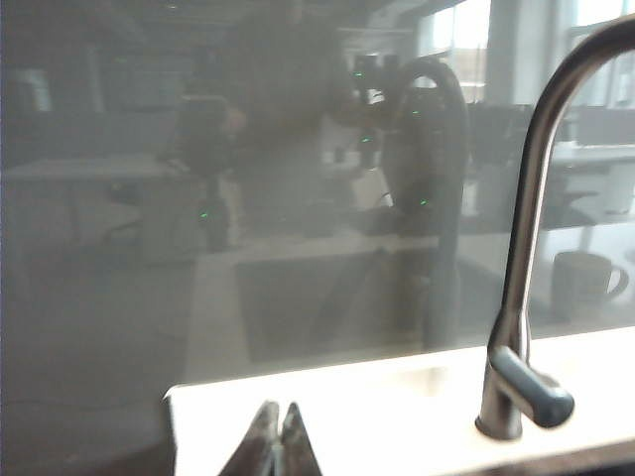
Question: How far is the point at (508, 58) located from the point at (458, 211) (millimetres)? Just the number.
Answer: 156

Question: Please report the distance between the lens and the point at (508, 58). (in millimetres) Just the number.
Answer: 439

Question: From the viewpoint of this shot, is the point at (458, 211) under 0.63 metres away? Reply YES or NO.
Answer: YES

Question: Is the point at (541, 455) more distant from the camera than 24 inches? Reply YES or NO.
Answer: NO

